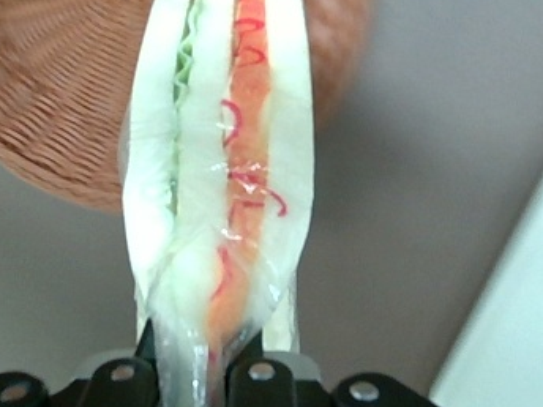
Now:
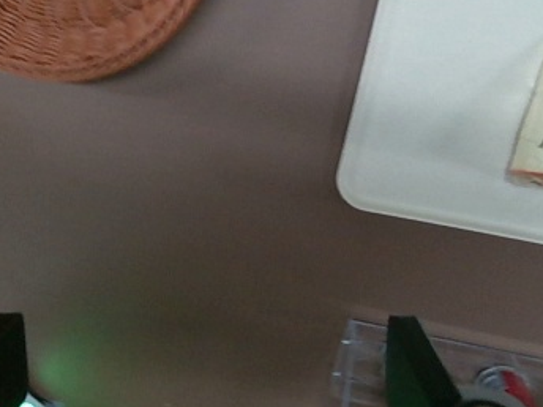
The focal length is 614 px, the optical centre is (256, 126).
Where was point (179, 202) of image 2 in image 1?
hidden
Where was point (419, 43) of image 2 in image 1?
out of view
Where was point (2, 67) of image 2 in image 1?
[19, 173]
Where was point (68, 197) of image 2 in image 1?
[72, 335]
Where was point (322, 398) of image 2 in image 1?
out of view
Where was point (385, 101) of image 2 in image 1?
[521, 319]
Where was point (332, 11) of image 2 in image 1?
[474, 187]
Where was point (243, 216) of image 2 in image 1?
out of view
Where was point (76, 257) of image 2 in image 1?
hidden
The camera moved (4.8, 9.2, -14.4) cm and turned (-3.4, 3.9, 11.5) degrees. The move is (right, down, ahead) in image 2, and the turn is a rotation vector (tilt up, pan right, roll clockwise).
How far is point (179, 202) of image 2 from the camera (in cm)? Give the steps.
In image 1: hidden, so can't triangulate
Estimated depth ≈ 61.5 cm
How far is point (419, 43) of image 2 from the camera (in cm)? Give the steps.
In image 1: out of view, so can't triangulate
Estimated depth ≈ 54.9 cm
